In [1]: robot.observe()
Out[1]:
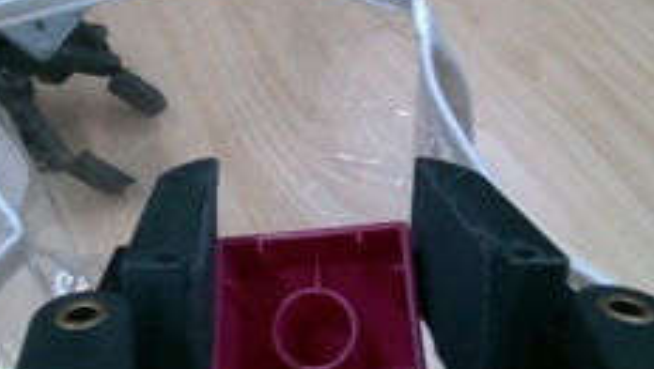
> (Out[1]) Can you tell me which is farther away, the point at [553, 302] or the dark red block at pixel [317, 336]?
The dark red block at pixel [317, 336] is the more distant one.
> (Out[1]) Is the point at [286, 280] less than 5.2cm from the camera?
no
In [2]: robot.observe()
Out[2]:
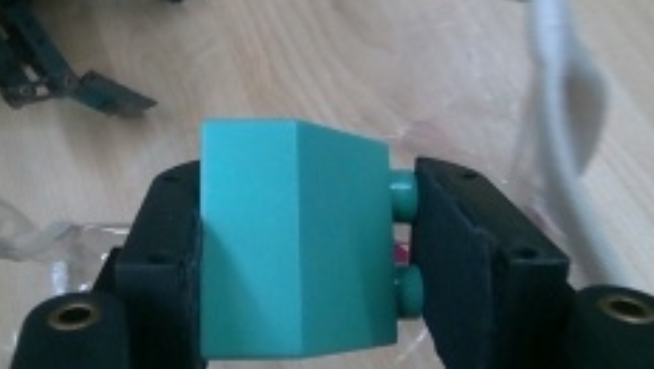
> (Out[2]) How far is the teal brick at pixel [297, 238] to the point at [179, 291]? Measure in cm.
I'd say 1.9cm.
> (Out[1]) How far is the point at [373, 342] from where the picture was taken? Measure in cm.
Depth: 9.7cm.
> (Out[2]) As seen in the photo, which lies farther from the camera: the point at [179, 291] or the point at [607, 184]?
The point at [607, 184] is the more distant one.
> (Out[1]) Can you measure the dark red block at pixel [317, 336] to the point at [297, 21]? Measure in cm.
approx 42.7cm
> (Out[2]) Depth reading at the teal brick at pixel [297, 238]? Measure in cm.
The teal brick at pixel [297, 238] sits about 8.3cm away.
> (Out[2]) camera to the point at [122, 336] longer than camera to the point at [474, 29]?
no
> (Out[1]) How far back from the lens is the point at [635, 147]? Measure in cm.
Roughly 44.0cm from the viewpoint.
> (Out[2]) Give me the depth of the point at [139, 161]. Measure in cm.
Looks like 32.4cm.
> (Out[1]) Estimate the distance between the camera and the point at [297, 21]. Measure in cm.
The point at [297, 21] sits about 49.6cm away.
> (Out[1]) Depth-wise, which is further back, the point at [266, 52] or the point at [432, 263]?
The point at [266, 52] is more distant.
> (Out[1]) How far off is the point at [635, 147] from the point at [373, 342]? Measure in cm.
Approximately 40.2cm.
